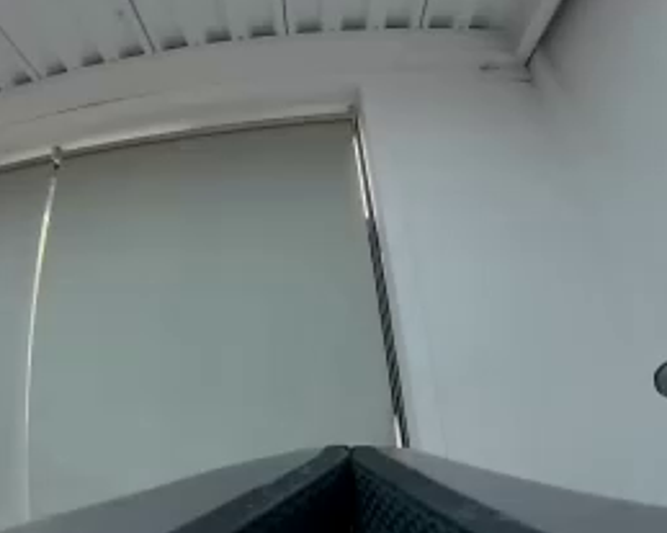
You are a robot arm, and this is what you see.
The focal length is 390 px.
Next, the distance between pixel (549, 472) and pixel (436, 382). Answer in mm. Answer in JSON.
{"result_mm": 607}
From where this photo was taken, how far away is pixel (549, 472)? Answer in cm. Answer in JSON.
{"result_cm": 131.9}
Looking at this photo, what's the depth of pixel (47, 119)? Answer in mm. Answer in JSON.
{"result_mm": 1786}
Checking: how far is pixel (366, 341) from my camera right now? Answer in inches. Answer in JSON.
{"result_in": 66.1}
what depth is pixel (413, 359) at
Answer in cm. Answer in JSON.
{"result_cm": 145.2}
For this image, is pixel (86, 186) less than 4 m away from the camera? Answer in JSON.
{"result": true}
